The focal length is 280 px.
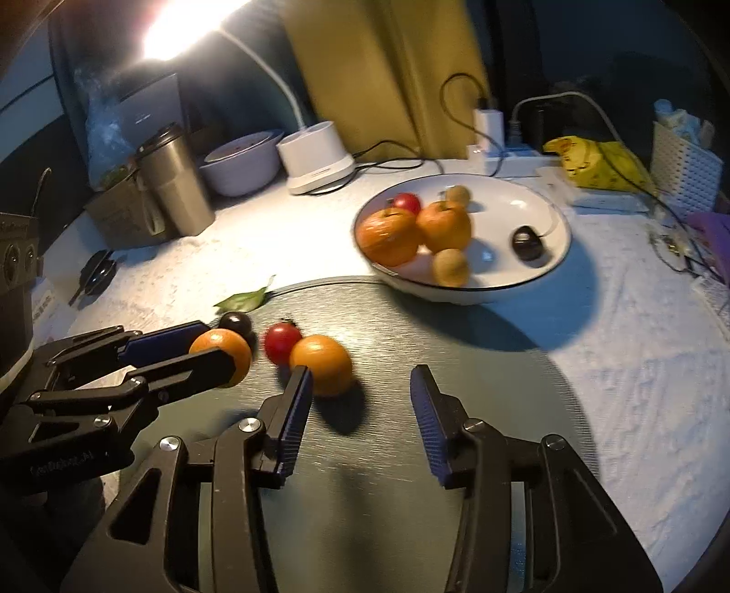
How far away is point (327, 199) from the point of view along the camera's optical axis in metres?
0.338

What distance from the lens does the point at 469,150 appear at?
1.099ft

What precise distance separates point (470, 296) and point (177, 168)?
37.4 centimetres

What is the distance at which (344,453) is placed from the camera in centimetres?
12.8

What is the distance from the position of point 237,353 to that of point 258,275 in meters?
0.140

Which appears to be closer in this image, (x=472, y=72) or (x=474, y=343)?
(x=474, y=343)

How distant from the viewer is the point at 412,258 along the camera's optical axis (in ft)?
0.615

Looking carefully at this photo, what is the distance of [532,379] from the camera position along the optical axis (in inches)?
5.15

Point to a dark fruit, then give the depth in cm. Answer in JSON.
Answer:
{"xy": [235, 323], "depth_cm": 18.0}

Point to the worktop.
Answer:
(615,365)

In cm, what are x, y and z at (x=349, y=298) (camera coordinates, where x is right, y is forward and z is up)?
(-0.9, 20.6, 0.0)

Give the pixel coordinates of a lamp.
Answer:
[182,27]

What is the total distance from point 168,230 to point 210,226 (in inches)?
2.78

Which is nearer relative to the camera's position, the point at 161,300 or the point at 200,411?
the point at 200,411

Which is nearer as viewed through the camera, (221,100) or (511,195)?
(511,195)

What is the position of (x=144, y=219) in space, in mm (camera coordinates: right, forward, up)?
(-317, 308, 115)

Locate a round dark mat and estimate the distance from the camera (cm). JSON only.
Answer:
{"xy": [456, 346], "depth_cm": 15.9}

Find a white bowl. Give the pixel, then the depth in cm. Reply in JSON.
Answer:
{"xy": [539, 205], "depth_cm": 20.4}

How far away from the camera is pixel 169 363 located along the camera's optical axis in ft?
0.326

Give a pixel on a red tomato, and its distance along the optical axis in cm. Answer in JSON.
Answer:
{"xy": [280, 342], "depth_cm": 16.0}

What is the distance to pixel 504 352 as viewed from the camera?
0.147 m

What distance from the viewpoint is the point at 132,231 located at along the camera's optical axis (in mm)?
357

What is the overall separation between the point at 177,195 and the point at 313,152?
0.204 metres
